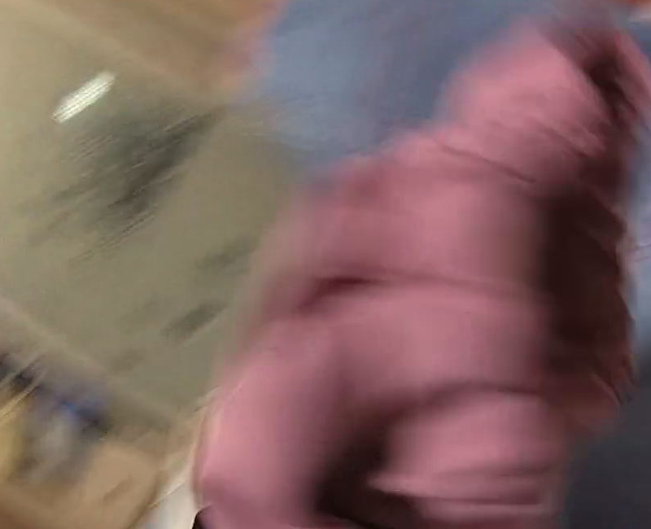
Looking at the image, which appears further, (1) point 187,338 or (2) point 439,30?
(1) point 187,338

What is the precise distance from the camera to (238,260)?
44.79 inches

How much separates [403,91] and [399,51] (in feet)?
0.144

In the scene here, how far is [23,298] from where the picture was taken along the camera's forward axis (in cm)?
109.6

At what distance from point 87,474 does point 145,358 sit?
512 mm

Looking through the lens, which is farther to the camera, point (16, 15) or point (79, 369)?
point (79, 369)

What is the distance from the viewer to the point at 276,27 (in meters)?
0.670

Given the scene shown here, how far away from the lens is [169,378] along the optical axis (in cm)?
118.7

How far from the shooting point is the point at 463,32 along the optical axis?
459mm

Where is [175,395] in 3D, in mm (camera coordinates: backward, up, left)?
(-1199, -324, 379)

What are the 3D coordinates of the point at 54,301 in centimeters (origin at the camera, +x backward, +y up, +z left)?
(-111.0, -7.4, 66.6)

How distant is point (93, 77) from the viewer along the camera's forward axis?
0.994 m

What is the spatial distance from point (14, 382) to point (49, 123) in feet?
2.488

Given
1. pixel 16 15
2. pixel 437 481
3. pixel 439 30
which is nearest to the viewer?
pixel 437 481

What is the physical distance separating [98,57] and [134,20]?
0.114 metres

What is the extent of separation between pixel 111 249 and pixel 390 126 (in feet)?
2.672

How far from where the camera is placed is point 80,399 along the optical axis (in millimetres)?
1235

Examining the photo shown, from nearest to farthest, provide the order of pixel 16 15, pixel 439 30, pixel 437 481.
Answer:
1. pixel 437 481
2. pixel 439 30
3. pixel 16 15

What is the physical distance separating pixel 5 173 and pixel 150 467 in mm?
914

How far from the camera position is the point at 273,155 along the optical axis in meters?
1.086

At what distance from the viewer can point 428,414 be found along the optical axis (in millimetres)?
82

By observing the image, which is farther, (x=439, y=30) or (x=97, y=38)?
(x=97, y=38)

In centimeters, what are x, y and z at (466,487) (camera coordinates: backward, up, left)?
(-7.5, -3.6, -2.4)
